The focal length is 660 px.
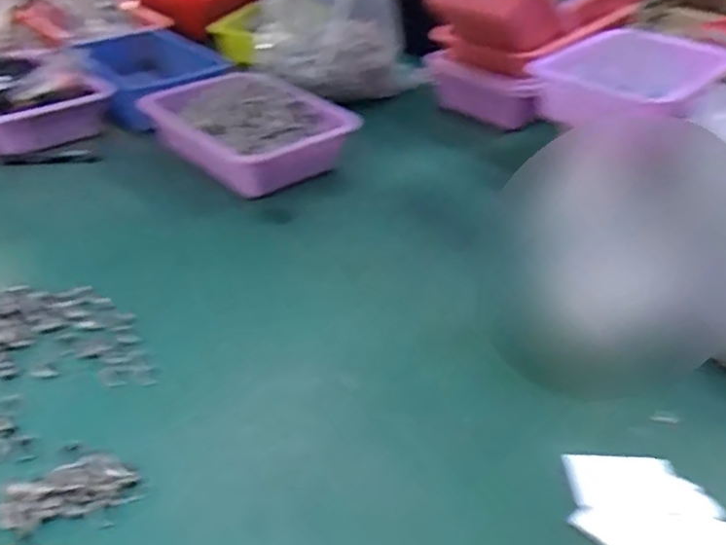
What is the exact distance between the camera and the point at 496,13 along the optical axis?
110.3 centimetres

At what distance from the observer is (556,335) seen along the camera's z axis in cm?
73.3

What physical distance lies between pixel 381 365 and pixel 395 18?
0.818 meters

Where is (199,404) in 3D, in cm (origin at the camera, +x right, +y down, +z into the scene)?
(-15.4, 12.4, 60.2)

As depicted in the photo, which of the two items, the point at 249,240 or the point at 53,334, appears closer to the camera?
the point at 53,334

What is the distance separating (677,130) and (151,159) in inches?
29.03

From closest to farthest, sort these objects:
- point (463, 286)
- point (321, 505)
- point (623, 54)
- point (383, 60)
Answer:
1. point (321, 505)
2. point (463, 286)
3. point (623, 54)
4. point (383, 60)

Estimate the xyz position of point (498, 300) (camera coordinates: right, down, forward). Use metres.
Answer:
(0.157, 0.033, 0.781)

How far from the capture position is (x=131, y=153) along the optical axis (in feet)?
3.422

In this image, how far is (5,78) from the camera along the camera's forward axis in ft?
3.498

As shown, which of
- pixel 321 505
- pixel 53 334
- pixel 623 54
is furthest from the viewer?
pixel 623 54

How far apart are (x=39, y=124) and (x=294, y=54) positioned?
1.581ft

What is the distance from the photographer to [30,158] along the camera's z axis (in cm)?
101.7

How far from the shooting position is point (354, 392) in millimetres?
622

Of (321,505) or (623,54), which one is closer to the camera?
(321,505)

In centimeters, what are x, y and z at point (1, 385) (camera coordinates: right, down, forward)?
(-34.9, 10.9, 60.6)

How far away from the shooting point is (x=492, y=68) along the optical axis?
1159 millimetres

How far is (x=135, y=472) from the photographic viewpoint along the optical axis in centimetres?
53.0

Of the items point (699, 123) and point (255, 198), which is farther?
point (255, 198)

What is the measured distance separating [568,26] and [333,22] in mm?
415

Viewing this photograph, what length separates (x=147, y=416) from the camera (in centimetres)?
58.7

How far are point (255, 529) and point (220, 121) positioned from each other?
686 mm

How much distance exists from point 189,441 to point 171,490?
0.162 ft
